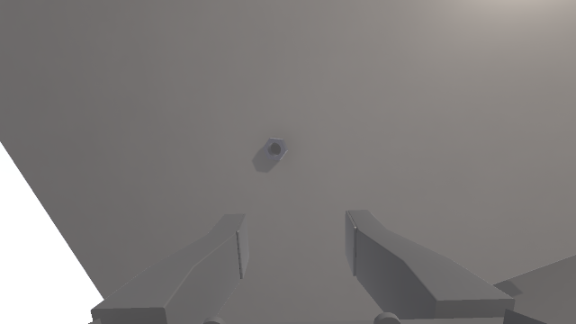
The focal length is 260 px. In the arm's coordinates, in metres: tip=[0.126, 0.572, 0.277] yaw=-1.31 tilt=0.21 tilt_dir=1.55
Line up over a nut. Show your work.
Nut: at (269, 151)
Going straight down, the gripper lands at: (327, 160)
Gap right in the picture ≈ -0.070 m
Gap up in the picture ≈ 0.013 m
Picture right, in the arm's axes = (cos(yaw), sin(yaw)) = (cos(-1.31), sin(-1.31)) = (0.258, -0.966)
Picture up, in the arm's axes = (-sin(yaw), cos(yaw)) = (0.966, 0.258)
Move = gap right · picture right + gap up · picture up = -0.070 · (0.258, -0.966) + 0.013 · (0.966, 0.258) = (-0.006, 0.071) m
New position = tip + move = (0.126, 0.572) + (-0.006, 0.071) = (0.120, 0.643) m
Length of the move = √((-0.006)² + 0.071²) = 0.071 m
Lined up to begin with (within 0.02 m)? 0.071 ≥ 0.02, so no
